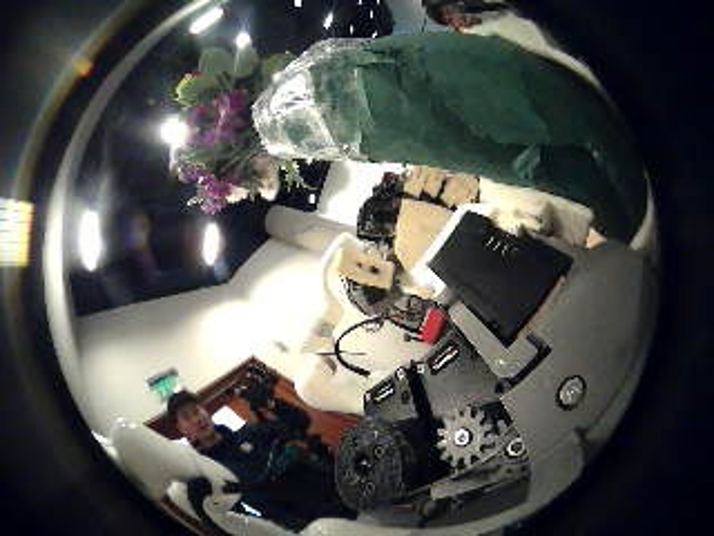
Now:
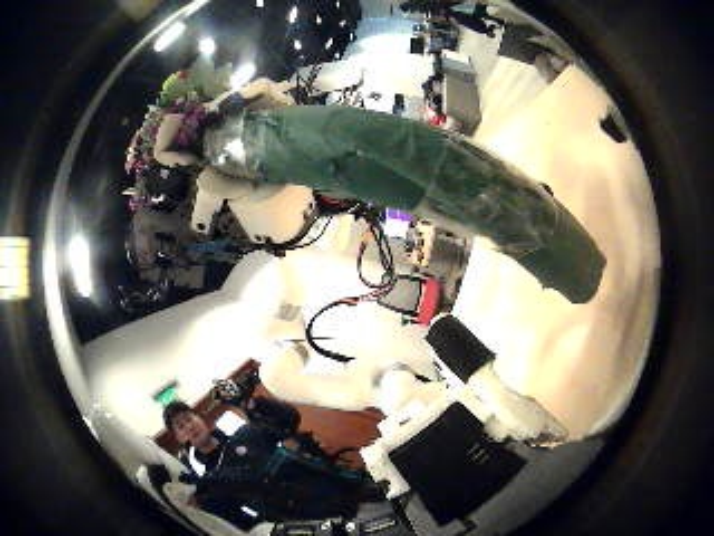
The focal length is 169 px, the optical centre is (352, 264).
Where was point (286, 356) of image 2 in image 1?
[319, 367]
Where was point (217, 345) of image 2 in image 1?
[220, 339]
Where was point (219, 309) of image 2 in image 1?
[225, 304]
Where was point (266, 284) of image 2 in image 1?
[275, 286]
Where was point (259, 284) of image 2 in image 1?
[268, 285]
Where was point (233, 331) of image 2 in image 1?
[237, 328]
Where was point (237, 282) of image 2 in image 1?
[246, 280]
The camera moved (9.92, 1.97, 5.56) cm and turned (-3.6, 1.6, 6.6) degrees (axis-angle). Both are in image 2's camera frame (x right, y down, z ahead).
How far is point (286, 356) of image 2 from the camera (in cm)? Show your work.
Match in image 1: (319, 367)
Lens distortion: too large to triangulate
Depth ≈ 39.0 cm
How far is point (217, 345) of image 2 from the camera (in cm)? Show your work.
Match in image 1: (220, 339)
Lens distortion: too large to triangulate
Depth ≈ 152.9 cm
